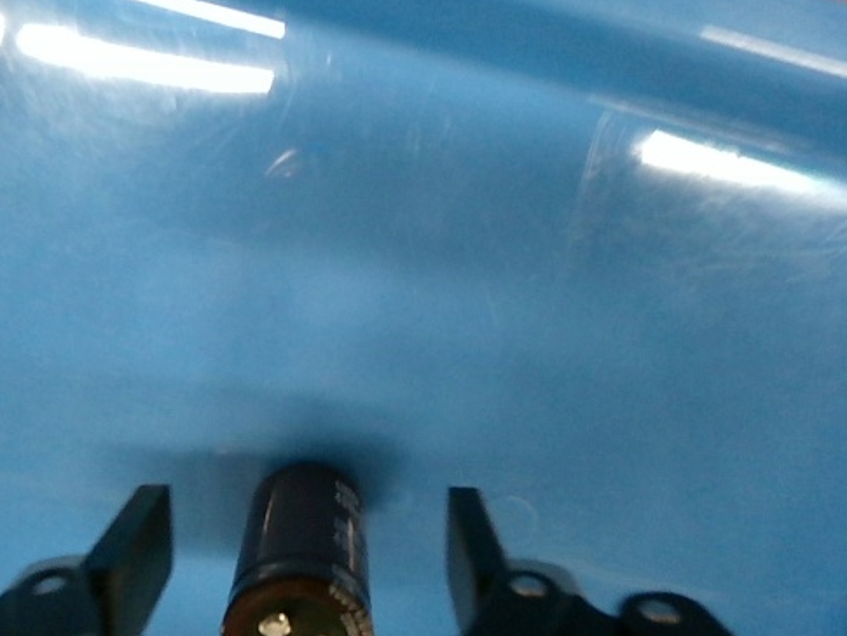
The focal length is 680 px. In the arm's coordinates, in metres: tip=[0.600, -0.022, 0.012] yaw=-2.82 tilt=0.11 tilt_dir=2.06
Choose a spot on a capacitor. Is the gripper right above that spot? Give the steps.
Capacitor: pixel (296, 635)
Spot straight below the gripper: (307, 541)
Error right in the picture ≈ -0.001 m
Error up in the picture ≈ 0.001 m
Picture right, in the arm's axes = (cos(yaw), sin(yaw)) = (cos(-2.82), sin(-2.82)) = (-0.949, -0.316)
Picture up, in the arm's axes = (-sin(yaw), cos(yaw)) = (0.316, -0.949)
Move = error right * picture right + error up * picture up = -0.001 * (-0.949, -0.316) + 0.001 * (0.316, -0.949) = (0.001, -0.001) m
New position = tip + move = (0.600, -0.022) + (0.001, -0.001) = (0.601, -0.023) m
Length of the move = sqrt(0.001^2 + (-0.001)^2) = 0.001 m
Lined up (within 0.02 m)? 0.001 < 0.02, so yes
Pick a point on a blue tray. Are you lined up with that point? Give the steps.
Blue tray: pixel (201, 173)
Spot straight below the gripper: (307, 541)
Error right in the picture ≈ -0.022 m
Error up in the picture ≈ 0.089 m
Picture right, in the arm's axes = (cos(yaw), sin(yaw)) = (cos(-2.82), sin(-2.82)) = (-0.949, -0.316)
Picture up, in the arm's axes = (-sin(yaw), cos(yaw)) = (0.316, -0.949)
Move = error right * picture right + error up * picture up = -0.022 * (-0.949, -0.316) + 0.089 * (0.316, -0.949) = (0.049, -0.078) m
New position = tip + move = (0.600, -0.022) + (0.049, -0.078) = (0.649, -0.100) m
Length of the move = sqrt(0.049^2 + (-0.078)^2) = 0.092 m
Lined up (within 0.02 m)? 0.092 >= 0.02, so no
